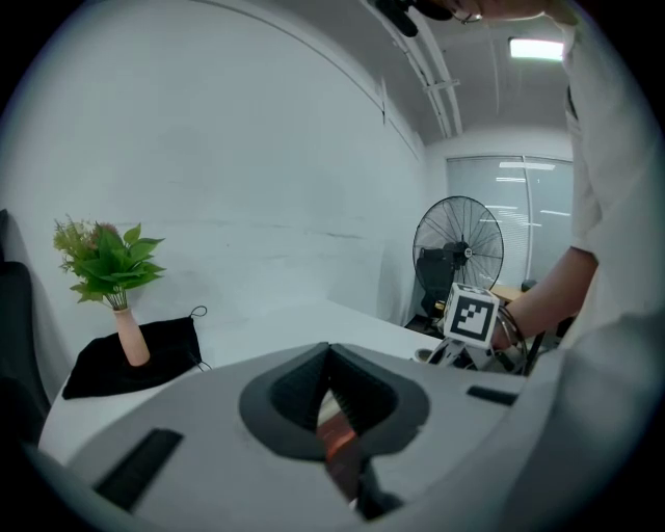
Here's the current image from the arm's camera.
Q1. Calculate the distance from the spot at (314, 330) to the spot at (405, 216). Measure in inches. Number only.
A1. 53.5

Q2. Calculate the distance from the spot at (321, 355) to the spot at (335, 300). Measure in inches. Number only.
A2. 28.1

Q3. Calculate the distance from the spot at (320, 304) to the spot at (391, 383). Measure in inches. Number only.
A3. 24.8

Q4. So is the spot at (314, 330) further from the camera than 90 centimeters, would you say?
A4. no

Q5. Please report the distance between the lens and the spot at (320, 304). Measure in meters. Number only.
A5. 0.670

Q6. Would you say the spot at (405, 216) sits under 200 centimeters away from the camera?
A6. yes

